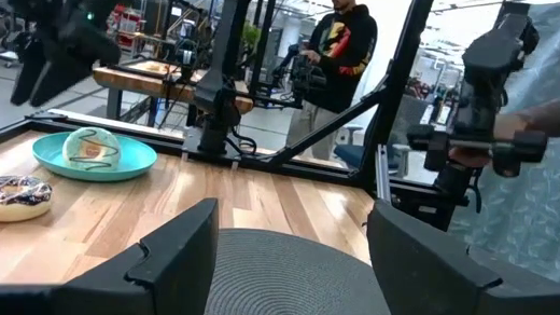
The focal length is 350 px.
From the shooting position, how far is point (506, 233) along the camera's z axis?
186.6 cm

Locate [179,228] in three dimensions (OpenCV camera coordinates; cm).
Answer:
(-2.4, 1.7, 8.1)

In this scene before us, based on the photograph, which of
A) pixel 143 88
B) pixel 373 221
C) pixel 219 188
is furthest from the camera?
pixel 143 88

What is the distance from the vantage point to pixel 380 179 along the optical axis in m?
0.752

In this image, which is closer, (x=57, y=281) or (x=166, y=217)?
(x=57, y=281)

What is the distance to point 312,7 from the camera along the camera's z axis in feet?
12.039

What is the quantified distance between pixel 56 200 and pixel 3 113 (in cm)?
297.6

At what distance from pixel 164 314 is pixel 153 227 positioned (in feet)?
1.420

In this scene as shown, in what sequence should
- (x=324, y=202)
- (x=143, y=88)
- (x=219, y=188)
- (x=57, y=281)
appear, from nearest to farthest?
(x=57, y=281) → (x=219, y=188) → (x=324, y=202) → (x=143, y=88)

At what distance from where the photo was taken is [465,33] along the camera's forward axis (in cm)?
361.4

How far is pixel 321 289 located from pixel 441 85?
153.25 inches

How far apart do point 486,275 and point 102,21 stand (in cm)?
52.3

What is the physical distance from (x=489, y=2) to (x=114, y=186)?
154.98 inches

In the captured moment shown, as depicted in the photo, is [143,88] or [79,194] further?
[143,88]

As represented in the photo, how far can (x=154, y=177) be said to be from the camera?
60.5 cm

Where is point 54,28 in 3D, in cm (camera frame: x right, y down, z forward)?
(-27.2, -15.5, 40.6)

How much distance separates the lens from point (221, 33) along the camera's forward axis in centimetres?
69.0

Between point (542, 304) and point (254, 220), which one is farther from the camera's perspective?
point (254, 220)

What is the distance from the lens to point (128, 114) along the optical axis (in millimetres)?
1836

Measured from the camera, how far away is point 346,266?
48.1 centimetres

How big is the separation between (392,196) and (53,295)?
818 millimetres

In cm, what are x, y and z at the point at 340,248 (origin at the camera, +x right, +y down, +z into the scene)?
(9.2, 13.8, 53.1)

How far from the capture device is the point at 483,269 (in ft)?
0.217
